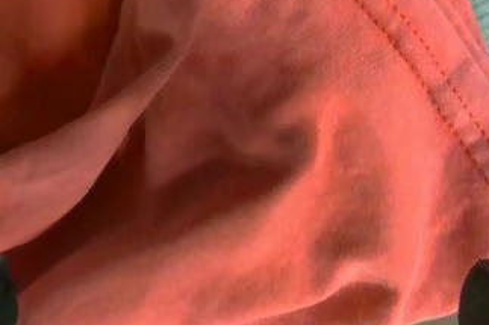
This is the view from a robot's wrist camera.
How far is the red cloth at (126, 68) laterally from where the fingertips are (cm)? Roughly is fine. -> 3 to the left
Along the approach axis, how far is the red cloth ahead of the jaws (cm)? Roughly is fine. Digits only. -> 6
